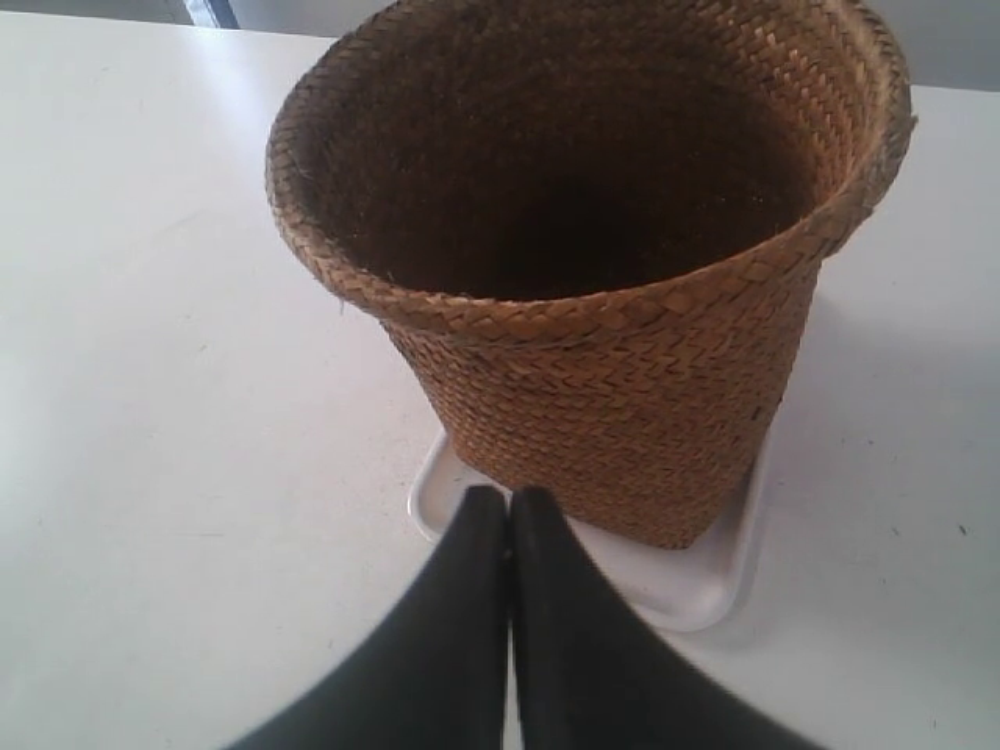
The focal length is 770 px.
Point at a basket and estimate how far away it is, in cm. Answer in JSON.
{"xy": [585, 202], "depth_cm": 50.6}
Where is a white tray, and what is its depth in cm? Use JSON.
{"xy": [682, 589], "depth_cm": 41.6}
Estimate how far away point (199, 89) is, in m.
0.821
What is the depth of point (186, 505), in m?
0.497
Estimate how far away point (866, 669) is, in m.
0.381
